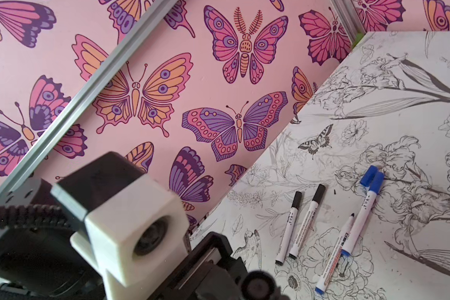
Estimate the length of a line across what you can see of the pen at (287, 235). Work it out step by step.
Real size ≈ 13.6 cm
Endpoints: (279, 264), (300, 191)
Apparent size = √((300 - 279)² + (264 - 191)²) = 76 px
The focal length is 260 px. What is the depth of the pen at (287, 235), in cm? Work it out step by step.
Depth = focal length × real size / apparent size = 260 × 13.6 / 76 = 46.5 cm
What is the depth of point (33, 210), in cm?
12.5
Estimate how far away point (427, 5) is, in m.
0.520
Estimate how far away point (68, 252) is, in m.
0.166
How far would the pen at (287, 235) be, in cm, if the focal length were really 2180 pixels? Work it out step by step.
Depth = focal length × real size / apparent size = 2180 × 13.6 / 76 = 390.1 cm
